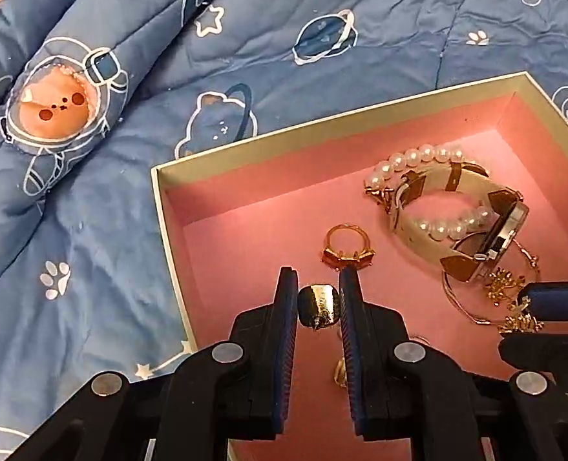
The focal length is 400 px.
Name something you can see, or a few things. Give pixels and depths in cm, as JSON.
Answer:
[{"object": "small gold clip earring", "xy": [320, 304], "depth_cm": 12.2}]

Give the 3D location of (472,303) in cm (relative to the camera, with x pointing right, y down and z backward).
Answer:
(8.8, 3.7, -17.0)

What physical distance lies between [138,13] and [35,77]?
0.066 meters

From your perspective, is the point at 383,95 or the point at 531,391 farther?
the point at 383,95

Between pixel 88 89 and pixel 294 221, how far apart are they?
0.128 metres

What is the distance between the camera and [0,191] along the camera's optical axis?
0.504ft

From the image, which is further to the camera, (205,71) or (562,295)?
(205,71)

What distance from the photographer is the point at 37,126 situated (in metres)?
0.167

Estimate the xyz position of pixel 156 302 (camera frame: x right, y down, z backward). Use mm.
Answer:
(-57, 33, -169)

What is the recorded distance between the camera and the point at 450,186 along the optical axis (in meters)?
0.188

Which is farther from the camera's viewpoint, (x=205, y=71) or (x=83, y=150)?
(x=205, y=71)

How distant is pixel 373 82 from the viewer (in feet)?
0.756

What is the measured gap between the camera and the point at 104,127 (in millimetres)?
196

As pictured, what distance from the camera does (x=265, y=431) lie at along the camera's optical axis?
7.3cm

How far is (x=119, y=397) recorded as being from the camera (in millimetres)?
70

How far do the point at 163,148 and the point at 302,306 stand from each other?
12.7cm

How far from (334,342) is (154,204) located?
108 mm

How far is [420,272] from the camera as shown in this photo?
17.9 cm
